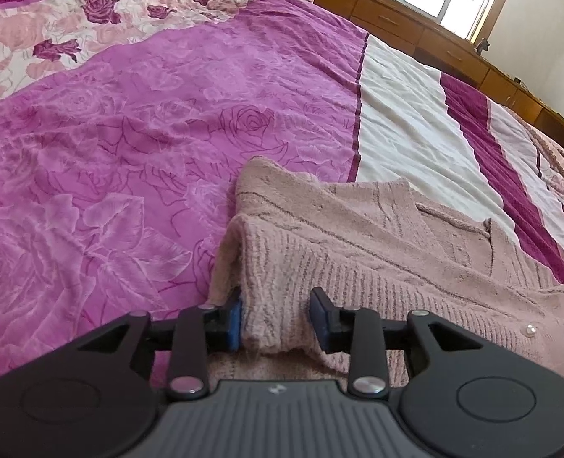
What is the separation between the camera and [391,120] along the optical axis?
53.3 centimetres

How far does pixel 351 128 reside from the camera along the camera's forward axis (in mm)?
451

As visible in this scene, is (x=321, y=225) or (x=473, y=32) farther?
(x=473, y=32)

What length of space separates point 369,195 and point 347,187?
25 mm

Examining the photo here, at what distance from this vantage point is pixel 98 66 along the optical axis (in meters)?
0.349

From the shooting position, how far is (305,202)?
0.255m

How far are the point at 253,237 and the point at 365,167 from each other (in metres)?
0.242

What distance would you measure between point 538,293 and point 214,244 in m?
0.391

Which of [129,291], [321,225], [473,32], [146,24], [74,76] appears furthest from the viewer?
[473,32]

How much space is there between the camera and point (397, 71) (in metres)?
0.798

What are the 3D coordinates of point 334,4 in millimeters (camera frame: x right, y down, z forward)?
(384, -1614, 1808)

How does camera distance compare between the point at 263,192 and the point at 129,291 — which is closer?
the point at 129,291

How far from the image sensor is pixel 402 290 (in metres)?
0.179

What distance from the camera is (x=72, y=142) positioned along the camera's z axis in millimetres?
232

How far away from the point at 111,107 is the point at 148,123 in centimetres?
6.3

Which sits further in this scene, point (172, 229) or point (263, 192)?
point (263, 192)

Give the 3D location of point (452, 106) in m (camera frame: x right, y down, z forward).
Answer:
(0.525, -0.371, 0.801)

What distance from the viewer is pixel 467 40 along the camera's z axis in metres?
2.083

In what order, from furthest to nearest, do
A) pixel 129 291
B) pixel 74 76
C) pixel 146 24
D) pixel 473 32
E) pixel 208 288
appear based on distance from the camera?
pixel 473 32, pixel 146 24, pixel 74 76, pixel 208 288, pixel 129 291

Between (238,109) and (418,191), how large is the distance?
238 millimetres

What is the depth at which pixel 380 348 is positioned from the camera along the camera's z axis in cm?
7.7

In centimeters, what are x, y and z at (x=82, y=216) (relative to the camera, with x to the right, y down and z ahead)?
(-13.8, -0.8, 18.3)

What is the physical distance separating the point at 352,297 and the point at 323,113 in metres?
0.367
